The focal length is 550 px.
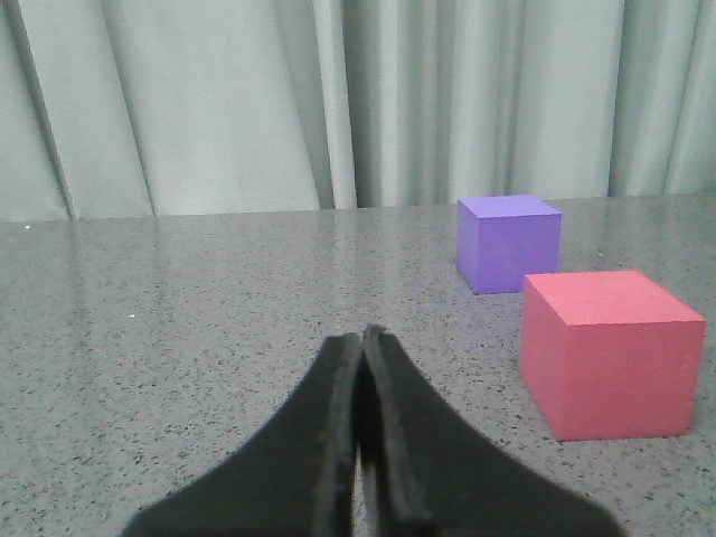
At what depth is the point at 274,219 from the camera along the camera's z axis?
0.623m

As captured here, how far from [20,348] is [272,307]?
162 millimetres

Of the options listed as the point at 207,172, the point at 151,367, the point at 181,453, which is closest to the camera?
the point at 181,453

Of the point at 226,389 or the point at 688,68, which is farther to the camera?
the point at 688,68

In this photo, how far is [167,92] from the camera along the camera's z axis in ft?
1.999

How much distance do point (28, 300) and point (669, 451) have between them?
437 millimetres

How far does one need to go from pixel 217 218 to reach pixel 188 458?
0.416 metres

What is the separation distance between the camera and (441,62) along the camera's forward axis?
0.631 m

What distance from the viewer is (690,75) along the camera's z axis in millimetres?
633

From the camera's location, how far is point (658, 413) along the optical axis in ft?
0.807

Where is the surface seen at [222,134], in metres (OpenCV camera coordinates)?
(-0.156, -0.124, 0.627)

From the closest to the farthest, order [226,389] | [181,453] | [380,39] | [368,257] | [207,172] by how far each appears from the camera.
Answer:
[181,453] < [226,389] < [368,257] < [380,39] < [207,172]

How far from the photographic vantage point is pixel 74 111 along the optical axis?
59.9cm

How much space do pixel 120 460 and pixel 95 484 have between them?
16mm

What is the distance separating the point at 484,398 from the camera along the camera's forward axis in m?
0.283

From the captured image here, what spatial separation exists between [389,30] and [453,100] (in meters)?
0.111

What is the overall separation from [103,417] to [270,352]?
9.6cm

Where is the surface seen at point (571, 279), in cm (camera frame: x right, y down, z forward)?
(10.8, 1.8, 27.9)

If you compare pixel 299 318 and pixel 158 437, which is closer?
pixel 158 437

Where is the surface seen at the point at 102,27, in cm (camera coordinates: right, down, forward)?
(-26.8, -22.5, 57.7)

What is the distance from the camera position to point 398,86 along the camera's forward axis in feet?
2.000

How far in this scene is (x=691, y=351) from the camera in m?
0.236

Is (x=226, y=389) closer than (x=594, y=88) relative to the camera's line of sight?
Yes
